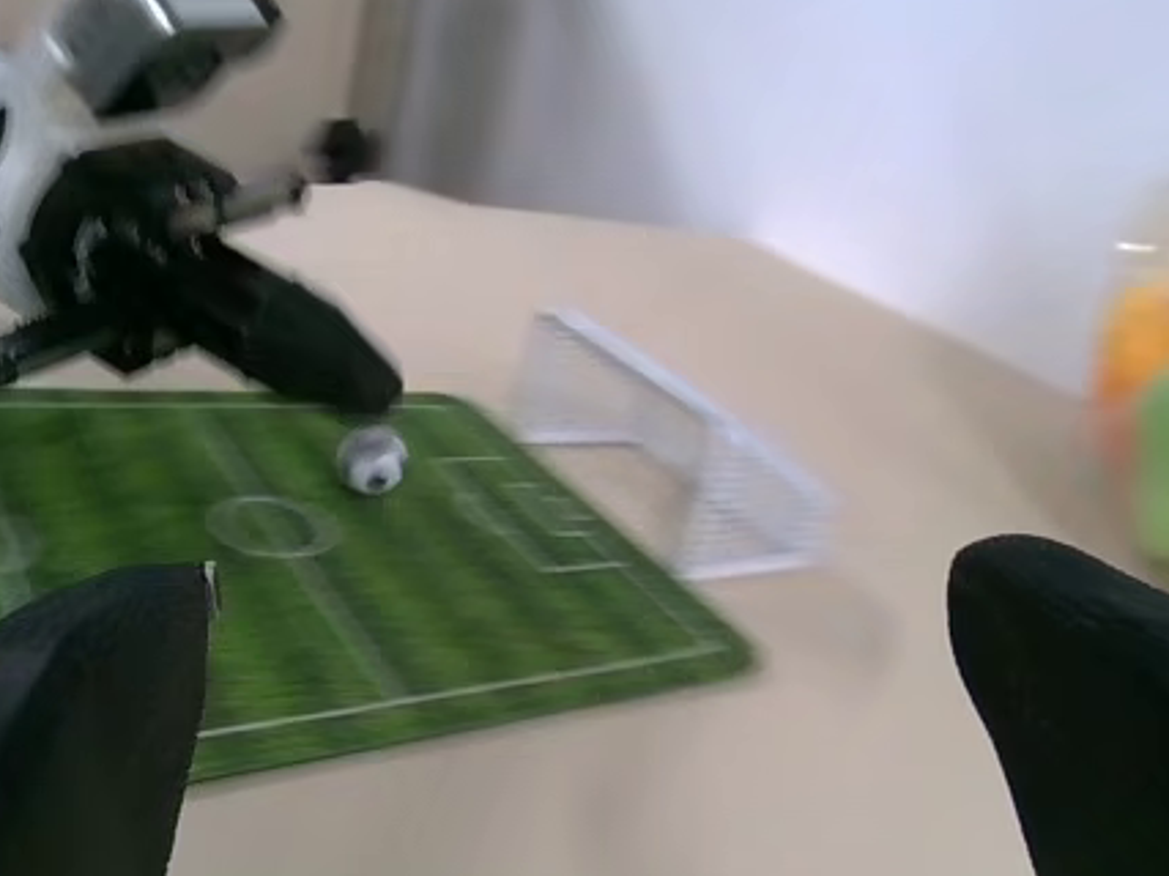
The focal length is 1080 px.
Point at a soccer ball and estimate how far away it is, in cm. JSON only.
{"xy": [373, 461], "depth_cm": 35.7}
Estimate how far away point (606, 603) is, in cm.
33.4
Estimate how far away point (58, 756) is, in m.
0.070
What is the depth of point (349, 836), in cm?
22.1
